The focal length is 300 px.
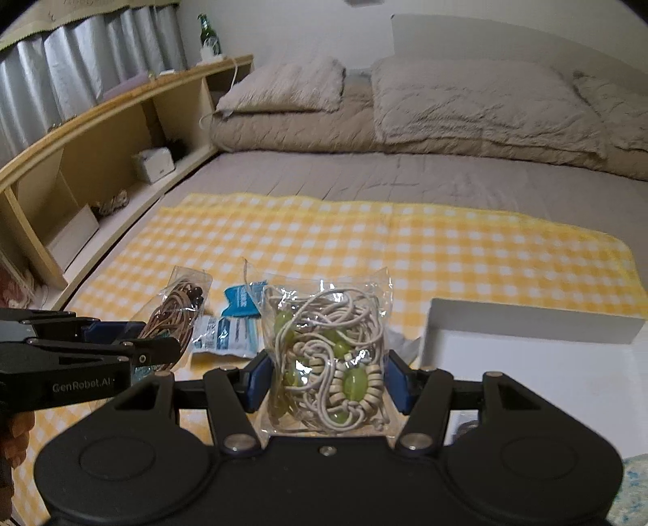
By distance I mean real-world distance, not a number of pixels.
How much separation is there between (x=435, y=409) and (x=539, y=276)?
1.339 ft

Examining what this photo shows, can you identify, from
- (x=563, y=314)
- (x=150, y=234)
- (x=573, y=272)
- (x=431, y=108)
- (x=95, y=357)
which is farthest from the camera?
(x=431, y=108)

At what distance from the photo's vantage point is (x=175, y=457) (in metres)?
0.046

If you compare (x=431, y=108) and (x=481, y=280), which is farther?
(x=431, y=108)

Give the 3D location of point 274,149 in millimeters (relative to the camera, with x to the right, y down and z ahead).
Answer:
(-165, -388, 815)

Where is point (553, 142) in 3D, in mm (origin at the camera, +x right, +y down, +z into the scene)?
(600, -376, 583)

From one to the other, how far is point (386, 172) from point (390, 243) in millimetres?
274

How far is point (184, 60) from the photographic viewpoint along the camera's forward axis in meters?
0.949

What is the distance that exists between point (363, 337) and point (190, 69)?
0.959m

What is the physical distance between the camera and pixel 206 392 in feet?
0.252

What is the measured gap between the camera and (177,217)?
595 millimetres

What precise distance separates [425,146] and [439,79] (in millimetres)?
241

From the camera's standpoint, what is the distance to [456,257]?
417 mm

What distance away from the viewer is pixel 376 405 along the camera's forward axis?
4.57 inches

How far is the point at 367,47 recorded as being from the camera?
2.787ft

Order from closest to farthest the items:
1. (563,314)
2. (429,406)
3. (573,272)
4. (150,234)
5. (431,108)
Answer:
(429,406)
(563,314)
(573,272)
(150,234)
(431,108)

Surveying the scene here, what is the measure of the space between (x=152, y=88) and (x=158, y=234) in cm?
41.1

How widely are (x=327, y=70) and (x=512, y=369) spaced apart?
0.921 metres

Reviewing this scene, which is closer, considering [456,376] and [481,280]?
[456,376]

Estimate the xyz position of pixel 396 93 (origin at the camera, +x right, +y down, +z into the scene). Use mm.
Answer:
(181, -518, 701)

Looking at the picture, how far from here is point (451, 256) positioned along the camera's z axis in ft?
1.381

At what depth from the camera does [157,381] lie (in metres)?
0.077

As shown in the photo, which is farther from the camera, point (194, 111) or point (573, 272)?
point (194, 111)
